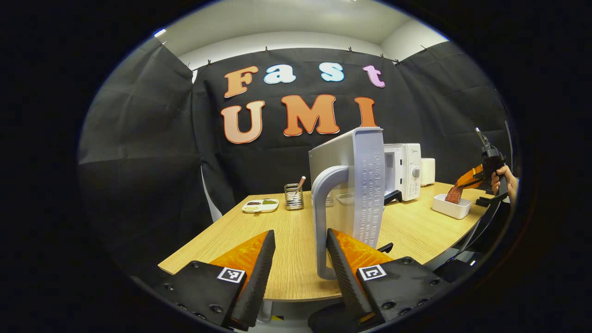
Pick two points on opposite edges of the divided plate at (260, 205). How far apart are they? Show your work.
True size ~ 16.5 cm
Edges: (242, 206), (278, 205)
Apparent size = sqrt((278 - 242)**2 + (206 - 205)**2) = 36 px
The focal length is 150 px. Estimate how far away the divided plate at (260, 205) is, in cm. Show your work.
Depth = focal length * true size / apparent size = 150 * 16.5 / 36 = 68.8 cm
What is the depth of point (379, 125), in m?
0.909
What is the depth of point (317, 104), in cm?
88.7
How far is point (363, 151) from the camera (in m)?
0.117
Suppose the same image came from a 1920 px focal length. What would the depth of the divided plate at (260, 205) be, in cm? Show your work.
Depth = focal length * true size / apparent size = 1920 * 16.5 / 36 = 880.0 cm
